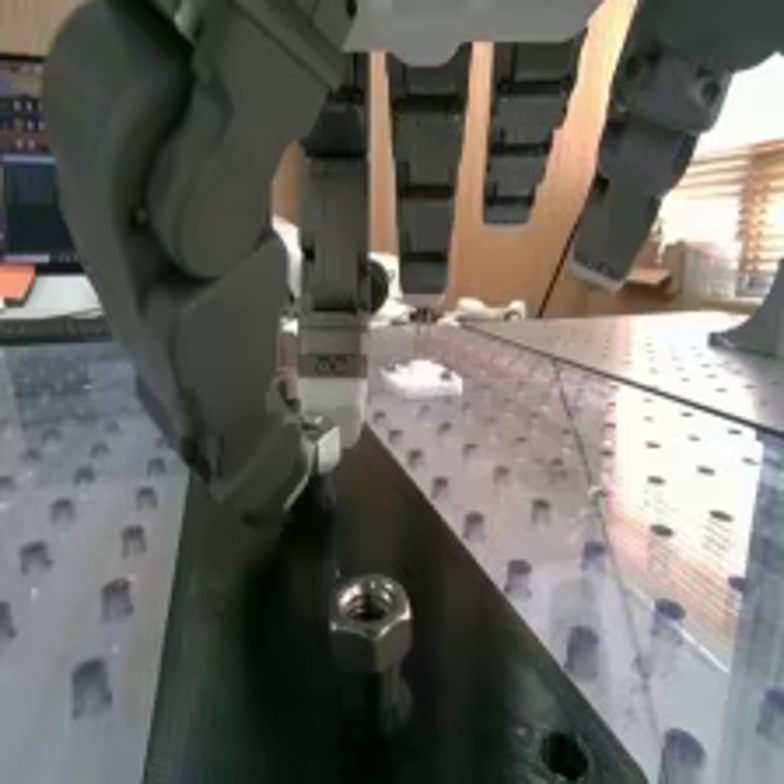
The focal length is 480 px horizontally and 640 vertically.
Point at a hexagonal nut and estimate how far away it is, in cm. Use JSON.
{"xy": [355, 628], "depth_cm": 7.3}
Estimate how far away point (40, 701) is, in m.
0.090
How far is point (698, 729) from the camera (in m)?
0.085
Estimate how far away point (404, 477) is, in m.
0.157
